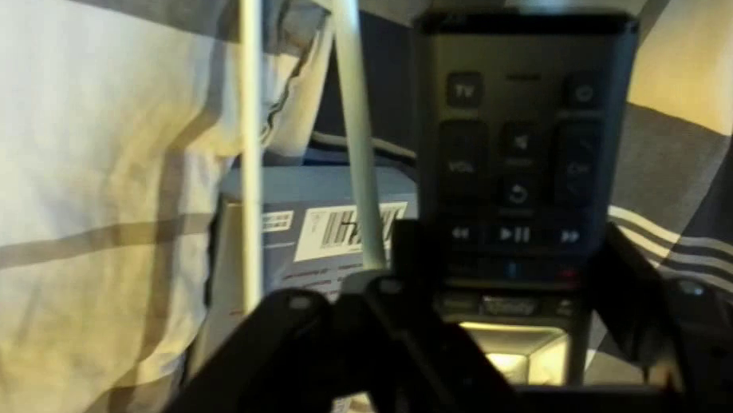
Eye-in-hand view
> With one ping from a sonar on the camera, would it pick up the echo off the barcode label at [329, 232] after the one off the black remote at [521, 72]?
Yes
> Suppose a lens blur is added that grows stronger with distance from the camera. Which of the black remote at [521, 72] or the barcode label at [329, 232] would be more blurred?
The barcode label
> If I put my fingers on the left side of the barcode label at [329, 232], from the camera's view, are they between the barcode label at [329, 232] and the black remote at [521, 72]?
No
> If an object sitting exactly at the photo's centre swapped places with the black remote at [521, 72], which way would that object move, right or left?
Right
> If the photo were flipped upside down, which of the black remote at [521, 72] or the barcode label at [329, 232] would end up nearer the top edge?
The barcode label
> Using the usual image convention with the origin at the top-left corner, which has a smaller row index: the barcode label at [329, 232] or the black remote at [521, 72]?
The black remote
